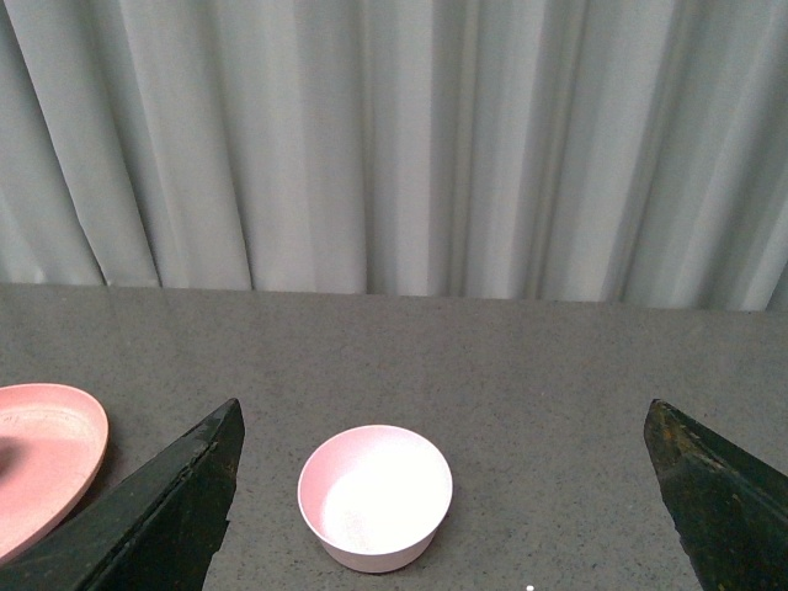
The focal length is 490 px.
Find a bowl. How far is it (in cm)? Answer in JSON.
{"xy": [376, 483], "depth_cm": 43.6}
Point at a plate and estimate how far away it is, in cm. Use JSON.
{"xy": [53, 424], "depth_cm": 49.3}
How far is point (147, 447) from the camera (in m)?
0.48
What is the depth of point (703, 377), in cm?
56.8
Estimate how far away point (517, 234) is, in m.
0.69
